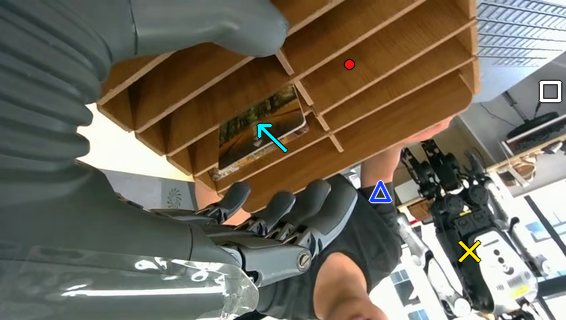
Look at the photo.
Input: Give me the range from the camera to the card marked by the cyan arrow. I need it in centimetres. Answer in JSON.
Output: {"value_cm": 15.7}
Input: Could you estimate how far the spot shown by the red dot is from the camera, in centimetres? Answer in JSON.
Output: {"value_cm": 17.5}
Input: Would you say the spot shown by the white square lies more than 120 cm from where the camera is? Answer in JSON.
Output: {"value": true}
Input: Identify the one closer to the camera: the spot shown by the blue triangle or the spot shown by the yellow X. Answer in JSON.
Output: {"value": "spot shown by the blue triangle"}
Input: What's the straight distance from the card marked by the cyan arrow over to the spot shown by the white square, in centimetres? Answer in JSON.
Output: {"value_cm": 310.3}
